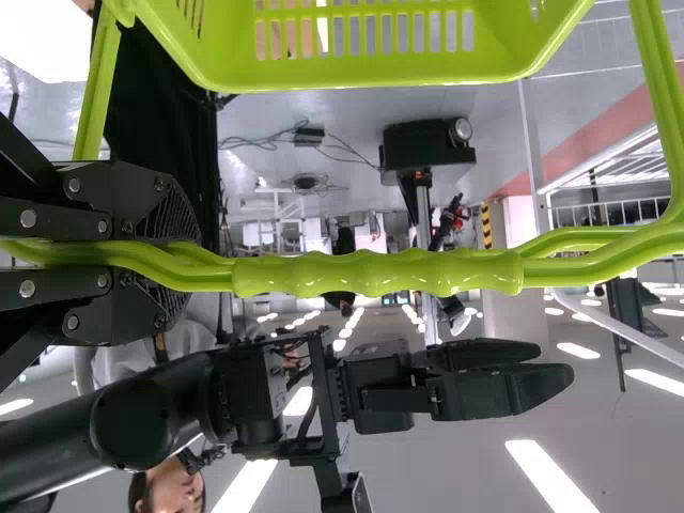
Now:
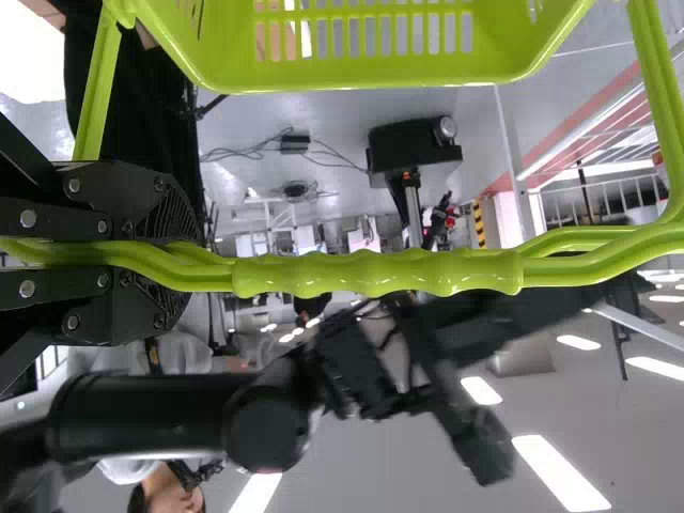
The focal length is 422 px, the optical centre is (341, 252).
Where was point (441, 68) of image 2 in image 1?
moved
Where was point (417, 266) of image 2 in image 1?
moved
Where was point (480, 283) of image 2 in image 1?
moved
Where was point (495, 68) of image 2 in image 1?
moved
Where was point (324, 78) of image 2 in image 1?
moved
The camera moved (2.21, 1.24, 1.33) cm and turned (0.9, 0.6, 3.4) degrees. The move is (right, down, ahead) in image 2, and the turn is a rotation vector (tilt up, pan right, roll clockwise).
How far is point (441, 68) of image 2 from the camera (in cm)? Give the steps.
In image 1: it moved, so can't triangulate
Depth by eye ≈ 31.3 cm
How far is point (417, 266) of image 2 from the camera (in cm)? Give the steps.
In image 1: it moved, so can't triangulate
Depth by eye ≈ 13.7 cm
